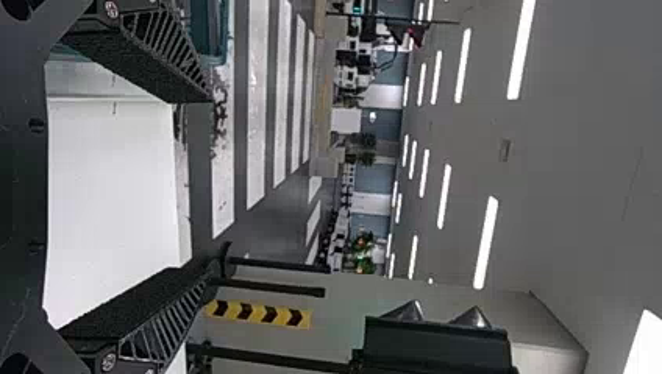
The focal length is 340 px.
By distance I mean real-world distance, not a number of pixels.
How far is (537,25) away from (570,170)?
5.553ft

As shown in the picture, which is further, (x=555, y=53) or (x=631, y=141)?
(x=555, y=53)

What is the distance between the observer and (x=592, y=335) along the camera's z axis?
2228 mm

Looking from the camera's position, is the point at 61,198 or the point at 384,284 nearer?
the point at 61,198

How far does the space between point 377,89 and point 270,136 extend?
998.5 cm

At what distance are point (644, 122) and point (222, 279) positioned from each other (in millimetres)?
2896

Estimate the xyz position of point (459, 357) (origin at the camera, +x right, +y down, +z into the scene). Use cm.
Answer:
(62.9, 84.6, 164.5)

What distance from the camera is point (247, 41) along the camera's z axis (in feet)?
9.47

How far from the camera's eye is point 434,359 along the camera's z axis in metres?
1.65

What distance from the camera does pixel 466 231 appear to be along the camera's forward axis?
196.73 inches

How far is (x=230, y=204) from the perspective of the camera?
112.34 inches

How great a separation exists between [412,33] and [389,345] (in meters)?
5.58

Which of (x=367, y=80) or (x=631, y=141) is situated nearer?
(x=631, y=141)

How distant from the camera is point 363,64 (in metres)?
9.11

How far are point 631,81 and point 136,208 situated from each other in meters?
2.79

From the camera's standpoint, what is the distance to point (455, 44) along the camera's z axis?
22.001 feet

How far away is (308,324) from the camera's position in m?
2.44

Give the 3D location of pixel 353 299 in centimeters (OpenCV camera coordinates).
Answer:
(18.2, 93.5, 275.2)

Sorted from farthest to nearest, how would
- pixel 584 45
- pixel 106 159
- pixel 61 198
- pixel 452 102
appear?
pixel 452 102
pixel 584 45
pixel 106 159
pixel 61 198

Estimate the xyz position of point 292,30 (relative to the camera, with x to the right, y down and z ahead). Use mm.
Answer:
(-498, -2015, 4370)

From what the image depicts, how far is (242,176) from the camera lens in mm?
3069

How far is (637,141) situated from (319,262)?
317.52 inches

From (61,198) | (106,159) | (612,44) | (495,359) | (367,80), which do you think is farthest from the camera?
(367,80)
